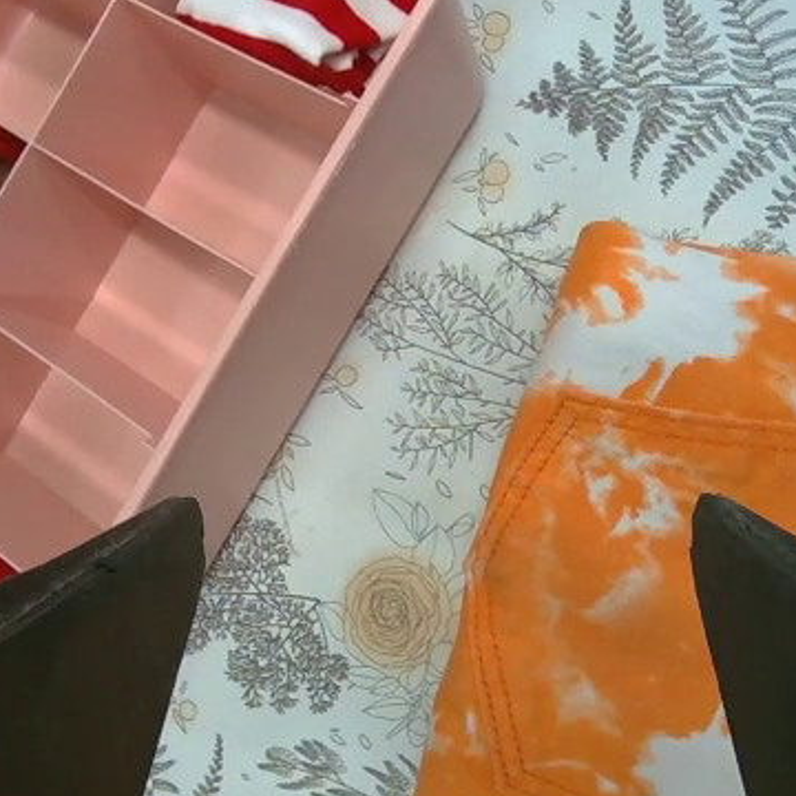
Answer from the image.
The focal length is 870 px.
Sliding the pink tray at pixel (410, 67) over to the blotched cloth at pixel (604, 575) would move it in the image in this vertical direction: down.
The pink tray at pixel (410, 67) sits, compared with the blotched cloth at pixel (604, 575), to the left in the photo.
